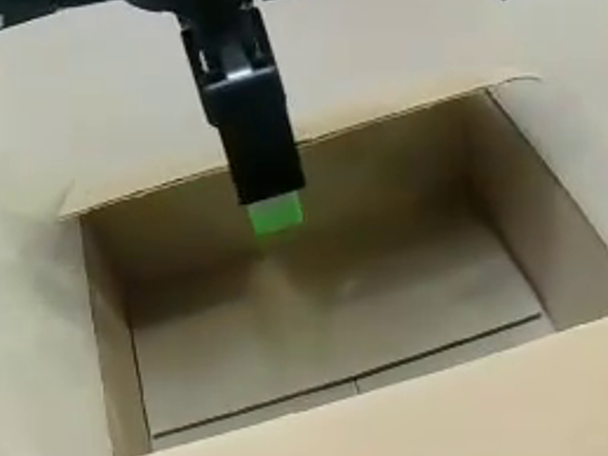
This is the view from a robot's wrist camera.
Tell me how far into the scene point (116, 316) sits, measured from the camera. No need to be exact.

Around 19 inches.

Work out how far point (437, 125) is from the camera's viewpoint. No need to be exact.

About 21 inches from the camera.

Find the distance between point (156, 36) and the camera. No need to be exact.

Point (156, 36) sits about 31 inches away.

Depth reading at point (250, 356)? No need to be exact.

The camera is 20 inches from point (250, 356).

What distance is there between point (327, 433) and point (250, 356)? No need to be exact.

About 9 inches.

